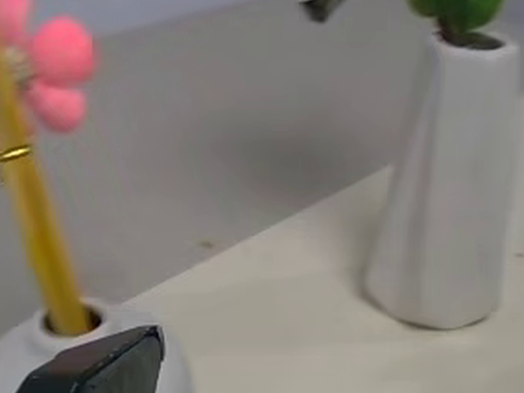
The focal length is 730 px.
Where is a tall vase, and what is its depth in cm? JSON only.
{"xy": [436, 261], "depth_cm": 35.7}
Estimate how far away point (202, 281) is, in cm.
41.1
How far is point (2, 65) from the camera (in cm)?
19.6
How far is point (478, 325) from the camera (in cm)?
39.1
